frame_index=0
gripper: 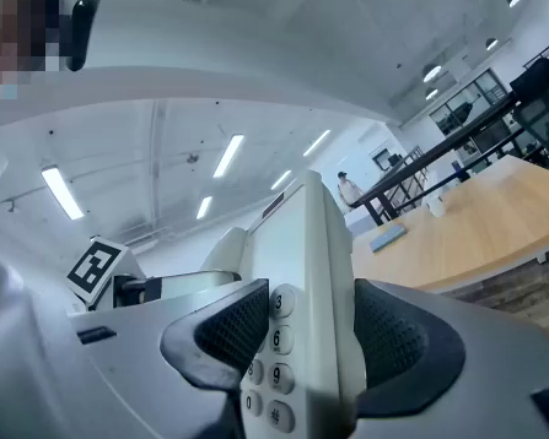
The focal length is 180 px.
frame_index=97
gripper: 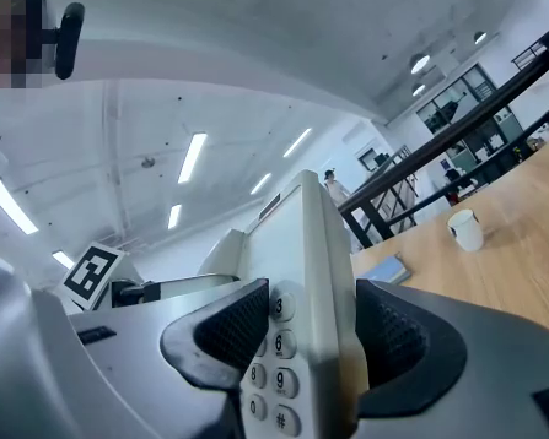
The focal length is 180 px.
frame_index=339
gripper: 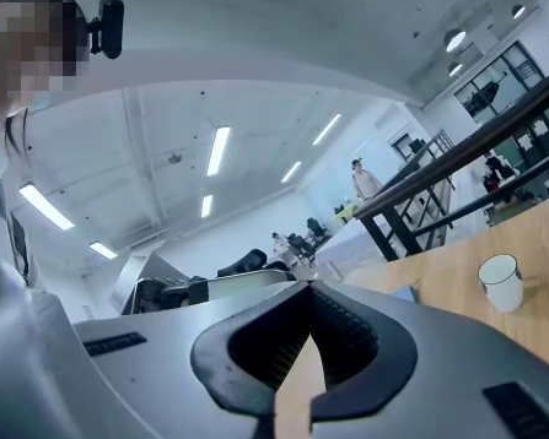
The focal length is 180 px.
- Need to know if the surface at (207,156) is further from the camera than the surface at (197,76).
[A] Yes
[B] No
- A
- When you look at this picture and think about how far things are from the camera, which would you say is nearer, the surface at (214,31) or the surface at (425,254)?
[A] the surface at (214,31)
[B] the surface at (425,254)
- B
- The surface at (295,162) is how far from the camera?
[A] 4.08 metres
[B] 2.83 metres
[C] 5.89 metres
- C
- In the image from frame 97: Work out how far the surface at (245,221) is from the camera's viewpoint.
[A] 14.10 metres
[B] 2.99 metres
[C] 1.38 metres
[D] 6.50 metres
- D
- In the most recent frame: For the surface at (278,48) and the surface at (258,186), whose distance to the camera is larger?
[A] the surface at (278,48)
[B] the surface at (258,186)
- B
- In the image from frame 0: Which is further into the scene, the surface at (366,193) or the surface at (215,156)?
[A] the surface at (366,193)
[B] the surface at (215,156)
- B
